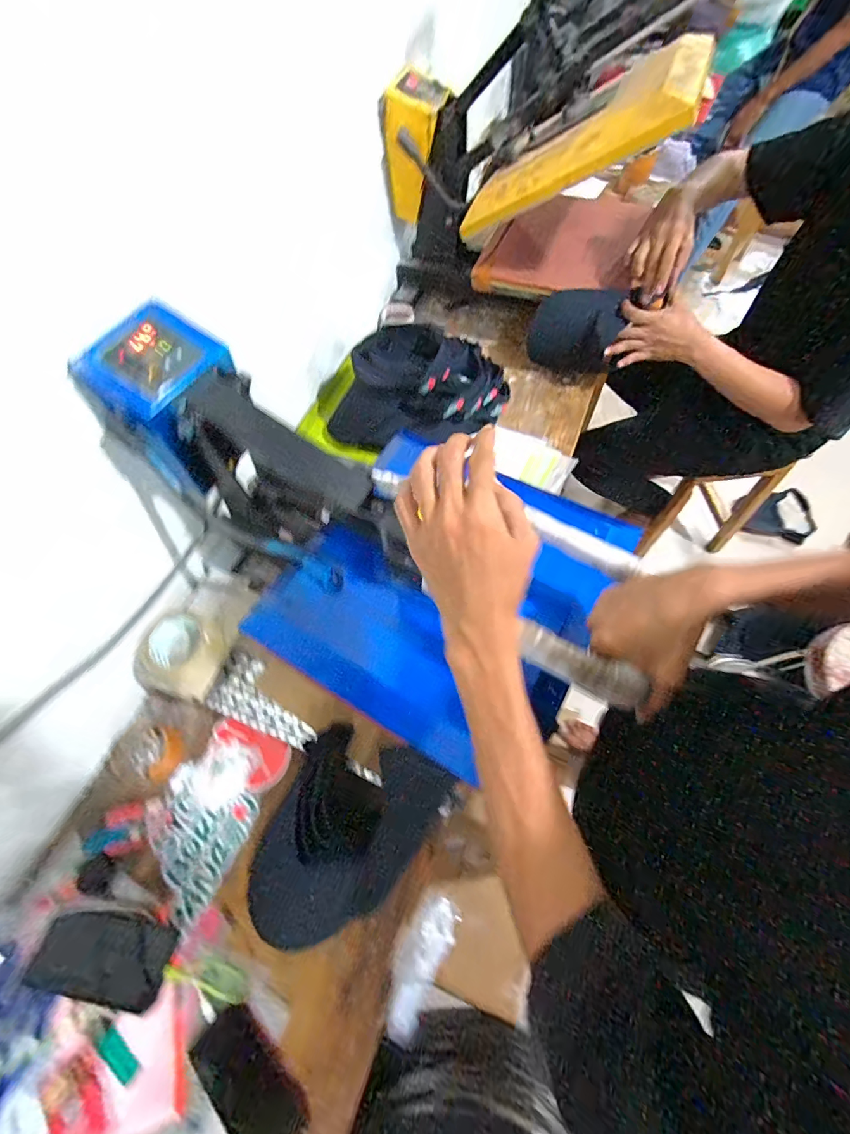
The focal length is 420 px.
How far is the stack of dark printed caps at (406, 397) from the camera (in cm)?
82.6
